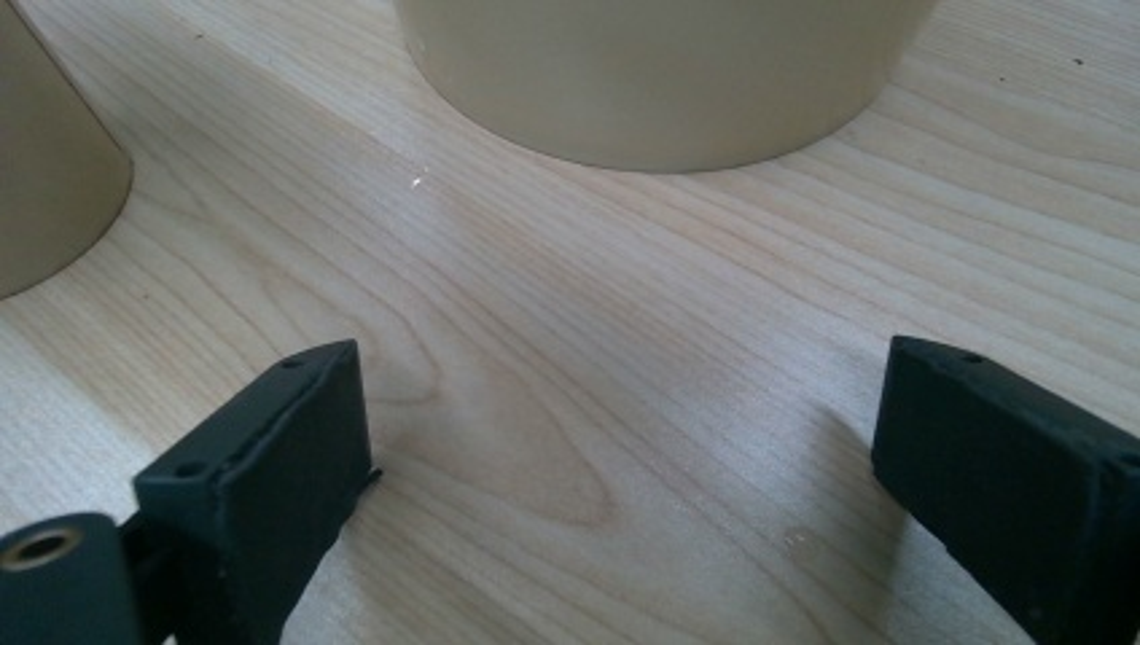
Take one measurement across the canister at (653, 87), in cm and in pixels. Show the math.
Actual size ≈ 10.3 cm
Edge pixels: (434, 87), (883, 87)
Size in pixels = 883 − 434 = 449 px
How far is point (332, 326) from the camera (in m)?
0.111
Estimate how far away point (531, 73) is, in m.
0.113
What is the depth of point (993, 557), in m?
0.066
